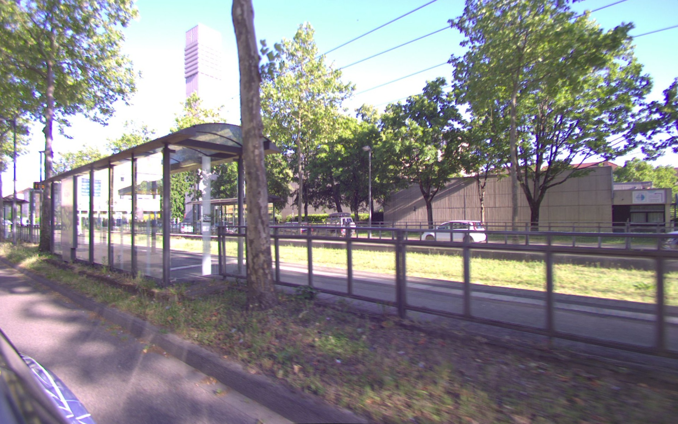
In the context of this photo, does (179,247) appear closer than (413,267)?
No

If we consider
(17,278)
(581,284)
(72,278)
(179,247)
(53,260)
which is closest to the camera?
(581,284)

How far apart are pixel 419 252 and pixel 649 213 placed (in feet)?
90.8

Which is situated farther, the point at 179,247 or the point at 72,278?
the point at 179,247

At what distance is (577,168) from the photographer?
90.3 feet

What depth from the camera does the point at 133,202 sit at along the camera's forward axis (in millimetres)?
6627

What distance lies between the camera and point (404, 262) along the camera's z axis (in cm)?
1131

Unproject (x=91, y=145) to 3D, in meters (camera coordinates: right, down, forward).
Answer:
(-31.53, -8.31, 45.91)

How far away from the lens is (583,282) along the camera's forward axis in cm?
715

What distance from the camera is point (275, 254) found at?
1424 centimetres

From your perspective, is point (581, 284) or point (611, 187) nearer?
point (581, 284)

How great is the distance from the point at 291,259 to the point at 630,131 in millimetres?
22335

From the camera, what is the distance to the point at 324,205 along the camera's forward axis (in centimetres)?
5626

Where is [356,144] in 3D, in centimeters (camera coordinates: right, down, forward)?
(215, -623, 3395)

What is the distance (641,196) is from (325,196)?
1339 inches

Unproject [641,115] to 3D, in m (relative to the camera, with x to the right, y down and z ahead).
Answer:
(20.45, -6.19, 23.43)

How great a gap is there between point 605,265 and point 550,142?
17465 mm

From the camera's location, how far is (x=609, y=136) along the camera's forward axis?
83.7 feet

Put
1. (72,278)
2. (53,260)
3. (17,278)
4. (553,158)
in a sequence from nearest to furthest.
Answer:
(72,278) < (17,278) < (53,260) < (553,158)

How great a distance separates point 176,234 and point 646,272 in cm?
3120

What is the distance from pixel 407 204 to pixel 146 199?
125ft

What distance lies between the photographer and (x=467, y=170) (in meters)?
29.6

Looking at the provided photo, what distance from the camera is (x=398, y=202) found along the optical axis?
1689 inches
